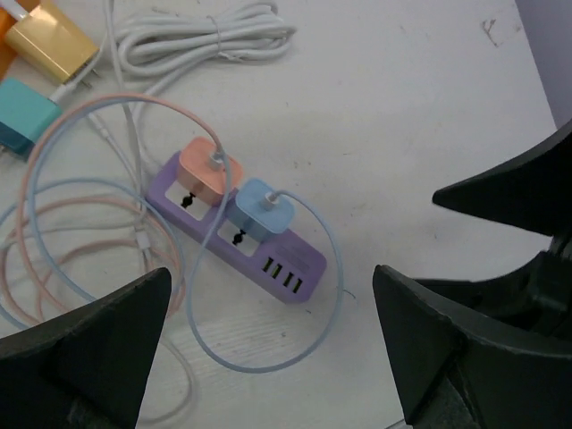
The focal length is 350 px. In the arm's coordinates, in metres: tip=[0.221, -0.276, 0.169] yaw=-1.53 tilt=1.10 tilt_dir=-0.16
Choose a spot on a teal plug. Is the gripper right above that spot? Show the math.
Teal plug: at (27, 112)
Going straight down, the gripper lands at: (210, 284)
Error right in the image ~ -0.138 m
Error up in the image ~ 0.116 m
Image right, in the arm's axes = (cos(yaw), sin(yaw)) = (cos(-1.53), sin(-1.53)) = (0.041, -0.999)
Image up, in the arm's axes = (-sin(yaw), cos(yaw)) = (0.999, 0.041)
Move = error right * image right + error up * image up = -0.138 * (0.041, -0.999) + 0.116 * (0.999, 0.041) = (0.110, 0.143) m
New position = tip + move = (0.221, -0.276) + (0.110, 0.143) = (0.331, -0.133) m
Length of the move = sqrt(0.110**2 + 0.143**2) = 0.180 m
Lined up (within 0.02 m)? 0.180 >= 0.02, so no
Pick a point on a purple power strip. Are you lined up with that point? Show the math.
Purple power strip: at (284, 265)
Going straight down, the gripper lands at: (210, 284)
Error right in the image ~ 0.055 m
Error up in the image ~ 0.015 m
Image right, in the arm's axes = (cos(yaw), sin(yaw)) = (cos(-1.53), sin(-1.53)) = (0.041, -0.999)
Image up, in the arm's axes = (-sin(yaw), cos(yaw)) = (0.999, 0.041)
Move = error right * image right + error up * image up = 0.055 * (0.041, -0.999) + 0.015 * (0.999, 0.041) = (0.017, -0.054) m
New position = tip + move = (0.221, -0.276) + (0.017, -0.054) = (0.238, -0.330) m
Length of the move = sqrt(0.017**2 + (-0.054)**2) = 0.057 m
Lined up (within 0.02 m)? 0.057 >= 0.02, so no
